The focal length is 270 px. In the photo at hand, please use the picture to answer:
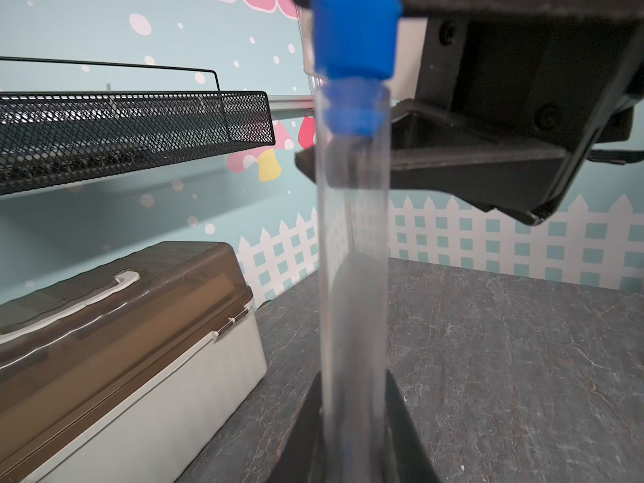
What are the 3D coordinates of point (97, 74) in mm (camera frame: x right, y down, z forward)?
(-342, -241, 453)

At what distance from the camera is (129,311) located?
297 mm

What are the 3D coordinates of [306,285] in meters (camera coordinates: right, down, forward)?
(-0.034, 0.106, 0.722)

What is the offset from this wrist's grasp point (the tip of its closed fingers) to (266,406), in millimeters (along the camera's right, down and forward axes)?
(-88, 173, 309)

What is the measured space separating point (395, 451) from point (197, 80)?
649mm

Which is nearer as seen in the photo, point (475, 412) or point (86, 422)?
point (86, 422)

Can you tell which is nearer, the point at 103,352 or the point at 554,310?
the point at 103,352

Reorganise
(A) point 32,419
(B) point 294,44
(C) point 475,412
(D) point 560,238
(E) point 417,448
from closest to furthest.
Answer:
(E) point 417,448 → (A) point 32,419 → (C) point 475,412 → (D) point 560,238 → (B) point 294,44

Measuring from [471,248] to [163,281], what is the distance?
64.6cm

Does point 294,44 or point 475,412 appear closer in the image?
point 475,412

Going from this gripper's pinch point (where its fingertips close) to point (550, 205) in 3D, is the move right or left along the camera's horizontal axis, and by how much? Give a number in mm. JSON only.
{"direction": "right", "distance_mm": 77}

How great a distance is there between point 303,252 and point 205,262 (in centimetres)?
46.4

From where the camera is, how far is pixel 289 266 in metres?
0.780

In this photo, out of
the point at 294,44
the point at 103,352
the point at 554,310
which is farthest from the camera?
the point at 294,44

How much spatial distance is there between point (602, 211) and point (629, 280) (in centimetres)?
13.7

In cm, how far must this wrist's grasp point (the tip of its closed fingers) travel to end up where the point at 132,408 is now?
28.9

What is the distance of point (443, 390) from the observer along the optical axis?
0.356 m

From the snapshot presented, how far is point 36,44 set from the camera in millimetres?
415

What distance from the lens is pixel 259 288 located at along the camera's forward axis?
0.715m

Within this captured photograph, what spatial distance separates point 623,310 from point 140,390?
682 mm

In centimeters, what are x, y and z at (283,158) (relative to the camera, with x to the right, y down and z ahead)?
(-9.8, -21.0, 73.9)

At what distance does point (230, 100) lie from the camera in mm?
449

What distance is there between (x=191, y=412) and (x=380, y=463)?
0.352 metres

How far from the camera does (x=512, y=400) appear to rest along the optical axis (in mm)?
318

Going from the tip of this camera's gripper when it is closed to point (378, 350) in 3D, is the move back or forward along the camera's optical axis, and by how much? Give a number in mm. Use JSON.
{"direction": "back", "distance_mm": 37}

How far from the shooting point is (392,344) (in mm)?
456

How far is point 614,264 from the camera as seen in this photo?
0.463 m
